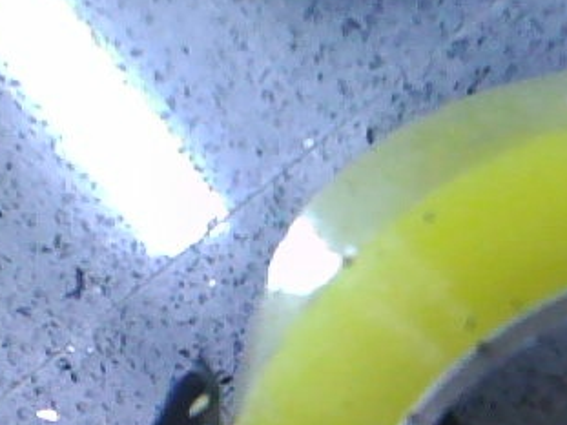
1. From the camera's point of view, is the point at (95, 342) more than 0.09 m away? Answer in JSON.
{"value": true}
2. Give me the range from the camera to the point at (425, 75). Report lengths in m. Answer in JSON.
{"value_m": 0.197}
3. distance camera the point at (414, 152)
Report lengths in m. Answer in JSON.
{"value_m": 0.120}
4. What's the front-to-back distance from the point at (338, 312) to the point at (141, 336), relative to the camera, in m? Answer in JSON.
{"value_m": 0.124}
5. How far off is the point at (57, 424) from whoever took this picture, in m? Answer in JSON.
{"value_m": 0.210}
